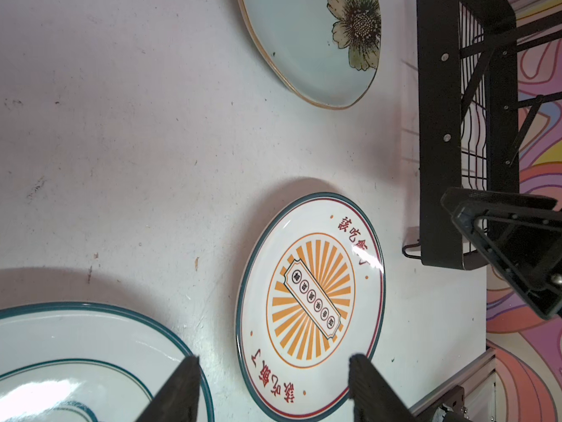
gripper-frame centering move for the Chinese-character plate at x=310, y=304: 37 millimetres right, 117 millimetres down.
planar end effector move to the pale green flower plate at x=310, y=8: 37 millimetres right, 131 millimetres up.
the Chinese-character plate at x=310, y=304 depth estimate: 283 millimetres.
